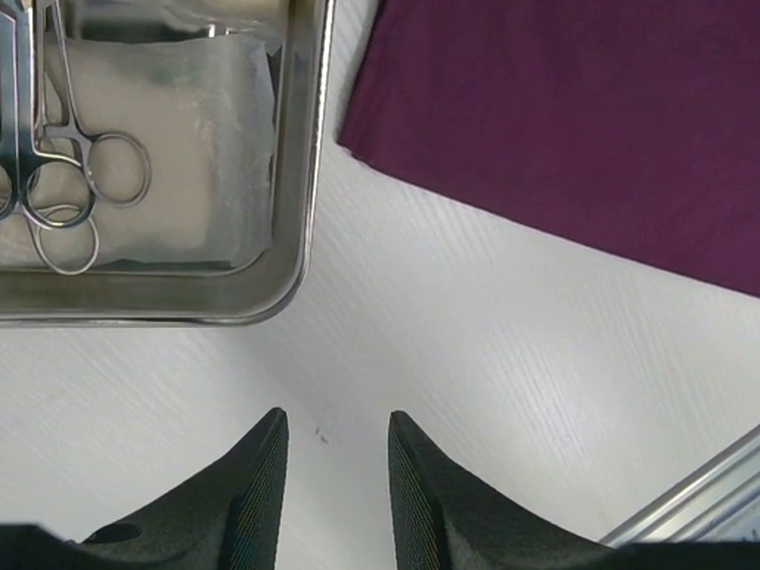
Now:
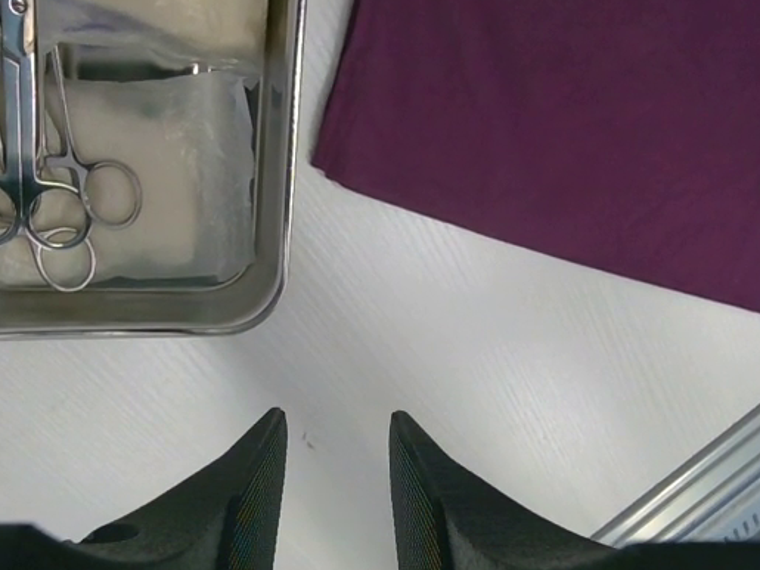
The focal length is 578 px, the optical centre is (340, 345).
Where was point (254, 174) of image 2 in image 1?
[274, 151]
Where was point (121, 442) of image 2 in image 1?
[125, 433]
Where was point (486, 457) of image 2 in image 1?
[505, 453]
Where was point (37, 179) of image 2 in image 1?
[36, 150]
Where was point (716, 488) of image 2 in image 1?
[738, 488]
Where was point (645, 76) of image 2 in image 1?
[699, 51]
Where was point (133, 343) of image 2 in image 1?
[139, 330]
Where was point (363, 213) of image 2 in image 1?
[389, 195]
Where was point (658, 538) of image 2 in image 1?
[674, 538]
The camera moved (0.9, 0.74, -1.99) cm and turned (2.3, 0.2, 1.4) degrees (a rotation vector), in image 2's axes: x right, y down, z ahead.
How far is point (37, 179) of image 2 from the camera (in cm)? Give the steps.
Same point in image 1: (36, 150)
Lens distortion: small
Without the rotation = (36, 150) rotated by (-2.3, -0.2, -1.4) degrees = (33, 183)
Parallax in x = 33 - 37 = -4 px, too small to triangulate
Depth ~ 22.8 cm
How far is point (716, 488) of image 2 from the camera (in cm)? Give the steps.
Same point in image 1: (738, 488)
Lens distortion: small
Without the rotation = (738, 488) rotated by (-2.3, -0.2, -1.4) degrees = (743, 503)
Parallax in x = 743 - 716 = 27 px
Pixels from centre = 743 - 340 = 403 px
Depth = (focal length * move right - pixels from centre * move ahead) / parallax = (578 * 0.9 - 403 * (-1.99)) / 27 = (520.2 - (-801.97)) / 27 = 1322.17 / 27 = 49.0 cm
